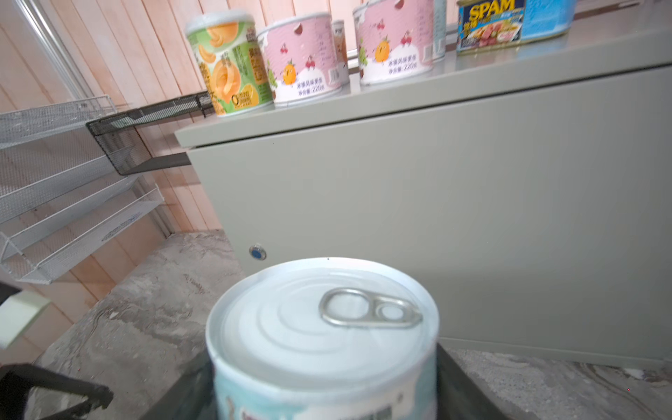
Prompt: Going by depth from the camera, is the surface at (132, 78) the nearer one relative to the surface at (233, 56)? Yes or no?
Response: No.

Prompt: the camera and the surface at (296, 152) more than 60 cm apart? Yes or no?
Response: No.

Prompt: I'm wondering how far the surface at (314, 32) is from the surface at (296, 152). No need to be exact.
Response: 10 cm.

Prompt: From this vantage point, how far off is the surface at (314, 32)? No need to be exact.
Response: 20 cm.

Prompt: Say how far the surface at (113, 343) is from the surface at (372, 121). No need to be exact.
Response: 65 cm.

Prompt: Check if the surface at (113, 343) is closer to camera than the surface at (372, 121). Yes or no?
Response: No.

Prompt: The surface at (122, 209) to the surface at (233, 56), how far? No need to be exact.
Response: 66 cm.

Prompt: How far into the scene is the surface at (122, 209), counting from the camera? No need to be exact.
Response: 68 cm.

